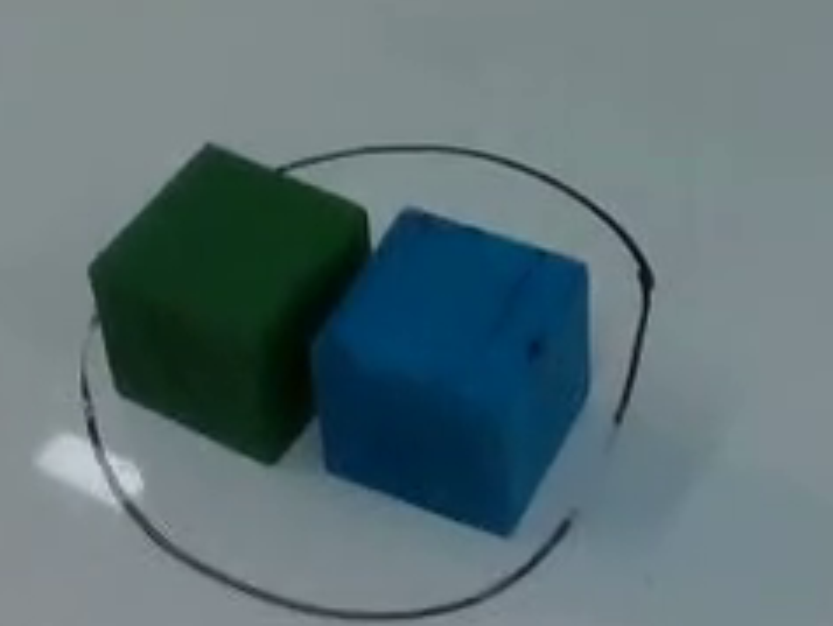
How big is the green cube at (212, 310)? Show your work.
True span: about 6.5 cm
Opposite edges: (170, 417), (269, 170)
Span in pixels = sqrt((269 - 170)^2 + (417 - 170)^2) = 266 px
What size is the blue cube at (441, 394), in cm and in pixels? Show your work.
True span: about 6.6 cm
Opposite edges: (407, 500), (495, 234)
Span in pixels = sqrt((495 - 407)^2 + (500 - 234)^2) = 280 px
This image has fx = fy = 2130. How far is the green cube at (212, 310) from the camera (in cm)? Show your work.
Distance from the camera = focal length * true span / span in pixels = 2130 * 6.5 / 266 = 52.0 cm
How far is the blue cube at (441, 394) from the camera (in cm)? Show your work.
Distance from the camera = focal length * true span / span in pixels = 2130 * 6.6 / 280 = 50.2 cm
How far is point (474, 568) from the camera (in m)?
0.496
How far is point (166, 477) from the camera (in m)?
0.519
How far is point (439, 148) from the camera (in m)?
0.599
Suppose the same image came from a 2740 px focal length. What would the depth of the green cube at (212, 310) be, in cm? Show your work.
Distance from the camera = focal length * true span / span in pixels = 2740 * 6.5 / 266 = 67.0 cm
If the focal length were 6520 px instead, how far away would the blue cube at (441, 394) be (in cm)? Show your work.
Distance from the camera = focal length * true span / span in pixels = 6520 * 6.6 / 280 = 153.7 cm
